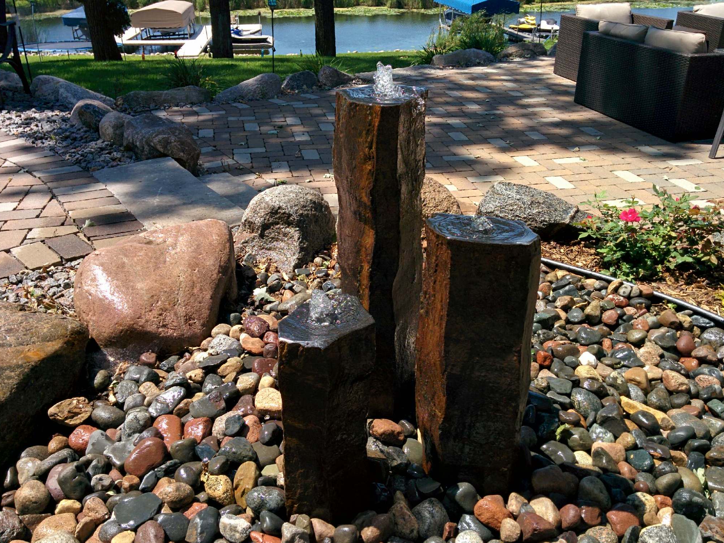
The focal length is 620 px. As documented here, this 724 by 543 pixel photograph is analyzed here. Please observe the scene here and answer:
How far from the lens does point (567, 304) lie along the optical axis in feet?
12.0

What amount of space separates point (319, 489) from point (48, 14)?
3835cm

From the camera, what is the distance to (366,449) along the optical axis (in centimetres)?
217

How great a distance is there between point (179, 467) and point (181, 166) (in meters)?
3.82

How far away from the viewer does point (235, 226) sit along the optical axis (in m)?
4.45

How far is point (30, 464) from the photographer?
2.48 m

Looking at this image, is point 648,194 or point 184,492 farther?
point 648,194

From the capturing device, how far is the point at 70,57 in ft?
45.3

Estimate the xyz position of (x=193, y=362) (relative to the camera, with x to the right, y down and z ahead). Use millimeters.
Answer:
(-837, 453, 3076)

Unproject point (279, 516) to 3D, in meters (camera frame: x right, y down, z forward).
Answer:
(-0.29, 0.85, 2.16)

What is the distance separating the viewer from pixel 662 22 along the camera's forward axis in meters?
10.3

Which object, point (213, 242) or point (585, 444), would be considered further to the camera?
point (213, 242)

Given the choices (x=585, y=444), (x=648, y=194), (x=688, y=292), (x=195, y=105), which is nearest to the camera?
(x=585, y=444)

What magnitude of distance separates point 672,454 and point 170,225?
3.30 m

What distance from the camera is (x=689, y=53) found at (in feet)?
22.4

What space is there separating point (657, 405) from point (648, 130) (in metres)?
5.31

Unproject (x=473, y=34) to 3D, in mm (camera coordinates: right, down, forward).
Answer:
(2070, -4404, 11461)

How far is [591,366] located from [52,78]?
811 centimetres

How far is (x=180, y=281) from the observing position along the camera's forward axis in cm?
323

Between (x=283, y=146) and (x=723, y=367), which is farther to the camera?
(x=283, y=146)

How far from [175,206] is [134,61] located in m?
8.29

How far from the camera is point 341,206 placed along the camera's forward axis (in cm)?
266

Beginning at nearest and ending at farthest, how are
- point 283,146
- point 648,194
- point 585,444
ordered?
1. point 585,444
2. point 648,194
3. point 283,146
